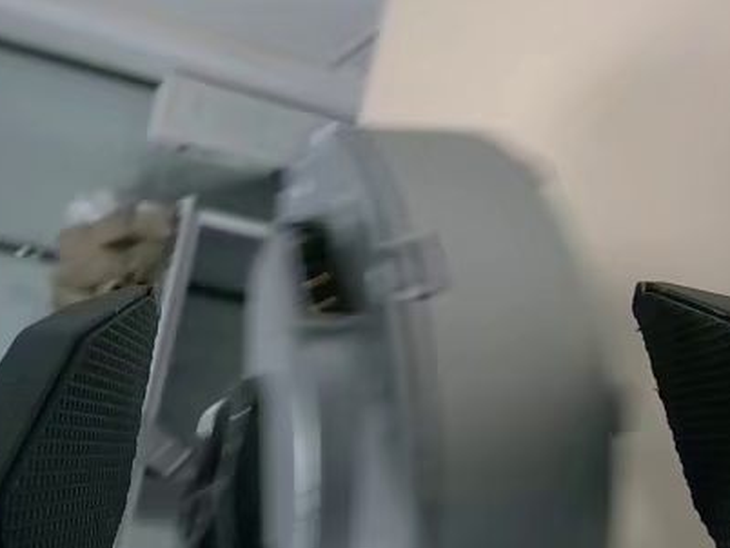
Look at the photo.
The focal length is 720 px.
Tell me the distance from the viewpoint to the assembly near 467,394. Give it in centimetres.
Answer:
Roughly 9 cm.
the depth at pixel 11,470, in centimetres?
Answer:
Estimated at 6 cm.
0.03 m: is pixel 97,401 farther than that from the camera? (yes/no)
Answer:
Yes
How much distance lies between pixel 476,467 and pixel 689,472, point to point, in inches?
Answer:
Roughly 1 in in a straight line.
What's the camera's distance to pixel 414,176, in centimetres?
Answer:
Estimated at 10 cm.
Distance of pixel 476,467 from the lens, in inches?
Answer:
I'd estimate 3 in.
